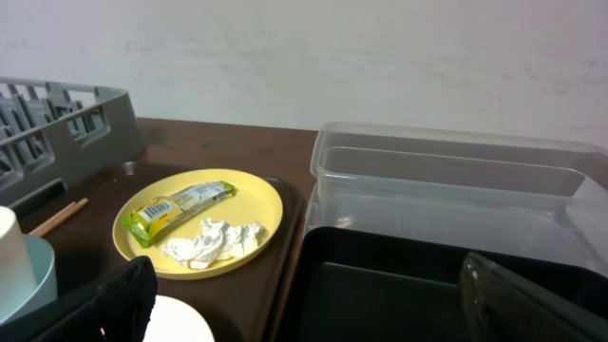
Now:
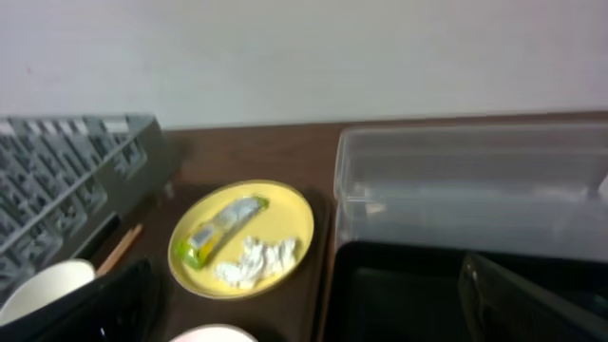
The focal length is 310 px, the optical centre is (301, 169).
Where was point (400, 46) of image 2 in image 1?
[386, 61]
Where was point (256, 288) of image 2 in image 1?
[209, 269]
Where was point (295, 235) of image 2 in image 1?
[261, 221]
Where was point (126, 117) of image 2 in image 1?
[95, 90]
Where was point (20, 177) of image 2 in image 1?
out of view
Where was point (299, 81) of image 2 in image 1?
[284, 82]
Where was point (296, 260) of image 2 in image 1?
[259, 245]
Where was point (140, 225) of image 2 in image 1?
[85, 199]
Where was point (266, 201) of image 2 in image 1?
[234, 188]
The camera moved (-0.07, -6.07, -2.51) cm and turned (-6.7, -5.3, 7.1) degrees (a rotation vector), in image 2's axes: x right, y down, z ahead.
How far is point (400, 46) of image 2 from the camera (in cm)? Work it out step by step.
Same point in image 1: (386, 61)
Lens distortion: small
With the camera's turn undone = (386, 61) rotated by (6.7, 5.3, -7.1) degrees = (405, 2)
Parallax in y = 2 - 46 = -44 px
Pixels from centre = 2 - 169 = -167 px
Depth = (focal length * move down - pixels from centre * move ahead) / parallax = (310 * (-6.07) - (-167) * (-2.51)) / (-44) = (-1881.7 - 419.17) / (-44) = -2300.87 / (-44) = 52.3 cm
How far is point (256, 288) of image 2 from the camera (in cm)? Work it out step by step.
Same point in image 1: (209, 269)
Lens distortion: small
With the camera's turn undone = (209, 269) rotated by (6.7, 5.3, -7.1) degrees = (252, 237)
Parallax in y = 237 - 288 = -51 px
Pixels from centre = 237 - 169 = 68 px
Depth = (focal length * move down - pixels from centre * move ahead) / parallax = (310 * (-6.07) - 68 * (-2.51)) / (-51) = (-1881.7 - (-170.68)) / (-51) = -1711.02 / (-51) = 33.5 cm
